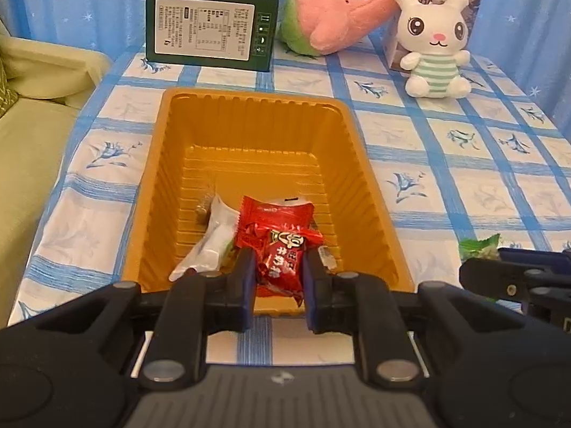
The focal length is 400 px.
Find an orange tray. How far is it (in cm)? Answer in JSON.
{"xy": [234, 146], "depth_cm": 47.2}
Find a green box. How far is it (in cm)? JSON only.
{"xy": [210, 8], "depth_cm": 55.9}
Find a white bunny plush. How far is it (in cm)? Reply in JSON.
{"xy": [433, 30], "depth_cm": 57.8}
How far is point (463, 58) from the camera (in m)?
0.602
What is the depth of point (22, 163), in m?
0.846
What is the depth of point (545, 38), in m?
0.798
